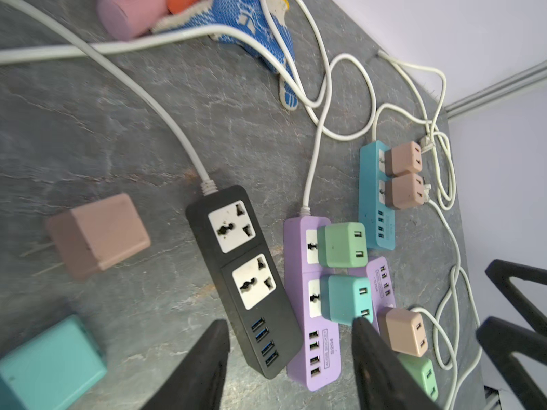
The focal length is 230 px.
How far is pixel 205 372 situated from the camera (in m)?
0.072

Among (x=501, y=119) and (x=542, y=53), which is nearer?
(x=542, y=53)

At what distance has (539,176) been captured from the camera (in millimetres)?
522

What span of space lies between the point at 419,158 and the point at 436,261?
0.258 meters

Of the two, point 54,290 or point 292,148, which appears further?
point 292,148

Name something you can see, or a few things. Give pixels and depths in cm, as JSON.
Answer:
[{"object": "purple plastic power strip", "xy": [323, 351], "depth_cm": 23.5}, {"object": "loose dusty-pink cube plug", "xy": [97, 236], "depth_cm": 15.7}, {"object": "loose teal cube plug", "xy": [38, 369], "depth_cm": 13.6}, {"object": "black plastic power strip", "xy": [237, 257], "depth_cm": 20.1}, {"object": "green cube plug", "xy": [342, 244], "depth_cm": 22.1}]

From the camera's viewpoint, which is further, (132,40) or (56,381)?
(132,40)

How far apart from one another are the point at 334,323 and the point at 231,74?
283mm

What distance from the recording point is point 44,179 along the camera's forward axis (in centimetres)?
16.9

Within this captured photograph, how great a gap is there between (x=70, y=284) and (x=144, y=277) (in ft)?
0.141

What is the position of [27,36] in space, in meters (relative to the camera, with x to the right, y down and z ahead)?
(-0.177, -0.114, 0.176)

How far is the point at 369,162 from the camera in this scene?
0.355 m

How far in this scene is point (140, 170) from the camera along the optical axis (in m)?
0.200

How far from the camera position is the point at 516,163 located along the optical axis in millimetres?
561

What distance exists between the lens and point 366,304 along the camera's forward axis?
0.705ft

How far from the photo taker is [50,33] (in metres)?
0.182

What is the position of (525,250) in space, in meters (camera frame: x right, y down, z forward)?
(0.607, 0.102, 0.520)

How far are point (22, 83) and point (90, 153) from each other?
57 millimetres
